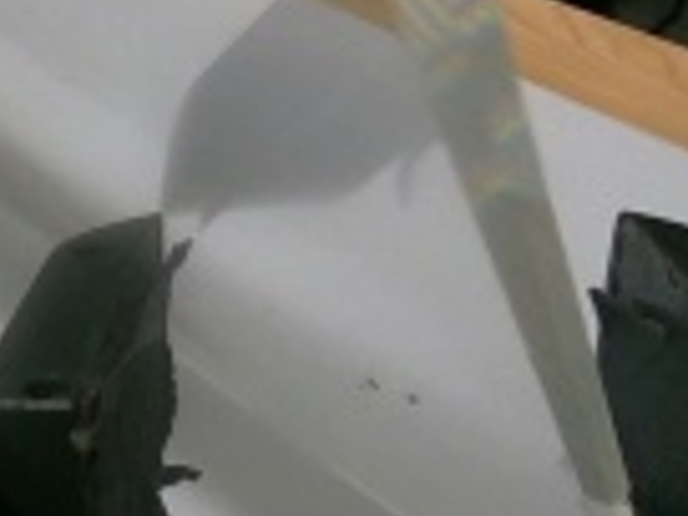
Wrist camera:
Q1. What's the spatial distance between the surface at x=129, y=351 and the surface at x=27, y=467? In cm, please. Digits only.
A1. 1.4

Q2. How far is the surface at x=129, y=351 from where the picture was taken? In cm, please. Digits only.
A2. 8.4

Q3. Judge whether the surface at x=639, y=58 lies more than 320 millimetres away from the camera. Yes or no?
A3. yes

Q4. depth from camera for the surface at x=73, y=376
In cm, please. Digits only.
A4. 7.5

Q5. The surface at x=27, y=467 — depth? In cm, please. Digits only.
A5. 7.3

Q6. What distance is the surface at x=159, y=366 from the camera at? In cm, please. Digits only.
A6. 9.5

